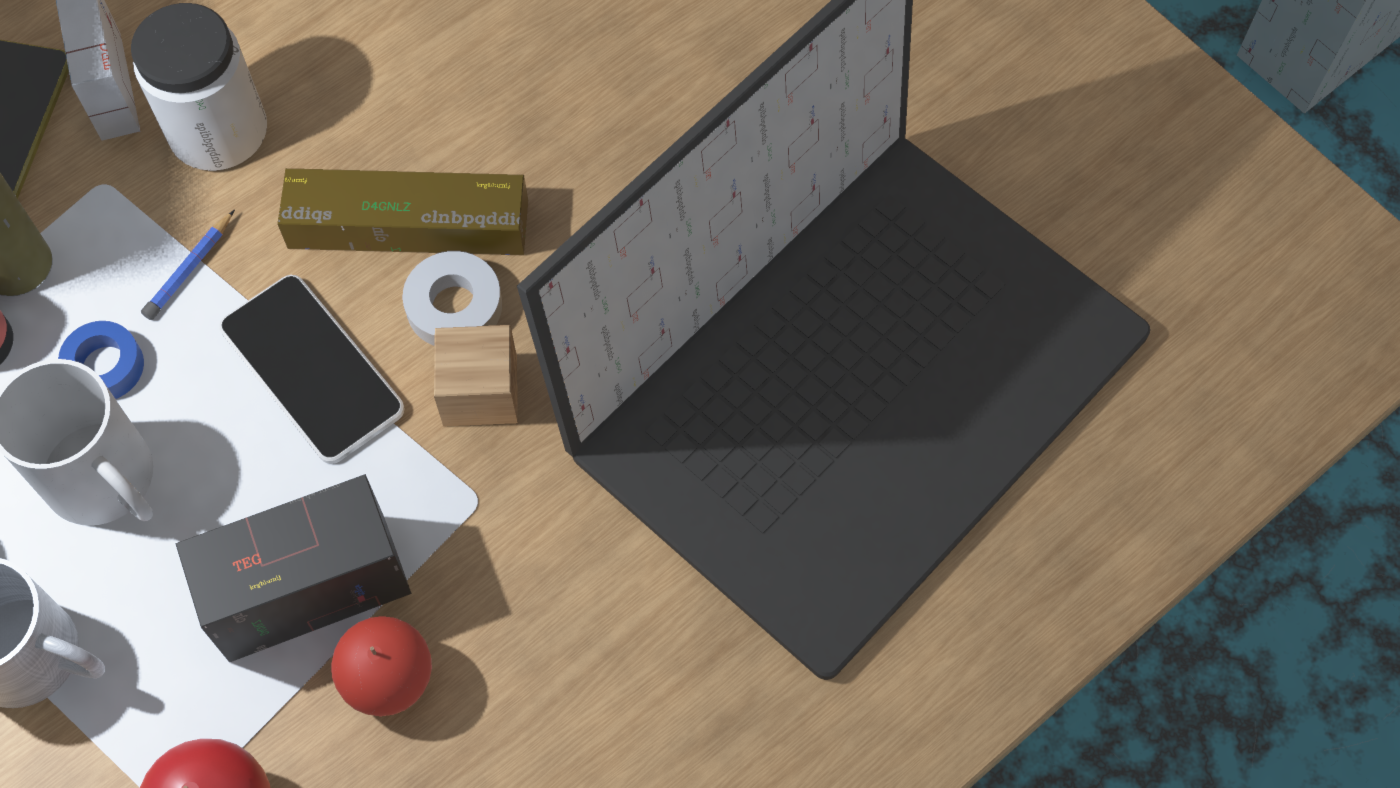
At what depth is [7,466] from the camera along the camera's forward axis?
1.28 m

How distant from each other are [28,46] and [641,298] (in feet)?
1.86

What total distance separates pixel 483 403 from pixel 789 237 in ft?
0.84

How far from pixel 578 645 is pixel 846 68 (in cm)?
42.8

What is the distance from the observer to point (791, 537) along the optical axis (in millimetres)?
1246

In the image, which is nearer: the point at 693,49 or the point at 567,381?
the point at 567,381

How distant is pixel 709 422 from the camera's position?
1282 millimetres

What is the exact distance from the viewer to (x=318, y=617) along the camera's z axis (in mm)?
1210

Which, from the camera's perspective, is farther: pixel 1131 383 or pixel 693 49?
pixel 693 49

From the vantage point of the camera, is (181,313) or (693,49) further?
(693,49)

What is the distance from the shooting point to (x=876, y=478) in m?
1.26

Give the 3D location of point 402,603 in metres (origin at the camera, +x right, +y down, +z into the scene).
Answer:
(-0.202, 0.142, 1.238)

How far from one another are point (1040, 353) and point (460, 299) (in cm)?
42.2

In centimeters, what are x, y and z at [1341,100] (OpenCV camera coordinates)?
(78.5, -35.9, 223.3)

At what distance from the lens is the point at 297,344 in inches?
51.54

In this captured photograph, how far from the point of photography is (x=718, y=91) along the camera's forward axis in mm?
1411

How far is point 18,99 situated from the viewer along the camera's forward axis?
139.7 centimetres

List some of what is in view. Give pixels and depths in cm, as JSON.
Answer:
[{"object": "mug", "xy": [41, 644], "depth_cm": 115.0}, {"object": "cube", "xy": [475, 375], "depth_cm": 125.2}]
